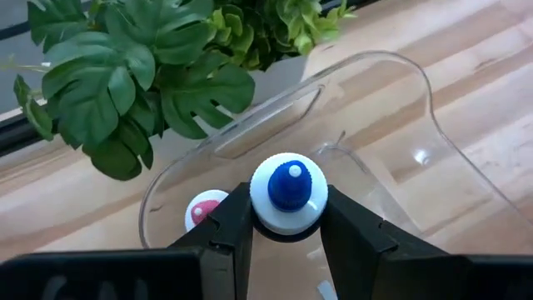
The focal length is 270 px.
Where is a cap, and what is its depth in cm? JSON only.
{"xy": [289, 182], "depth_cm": 7.9}
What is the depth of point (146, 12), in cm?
12.6
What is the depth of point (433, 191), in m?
0.234
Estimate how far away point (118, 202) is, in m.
0.227
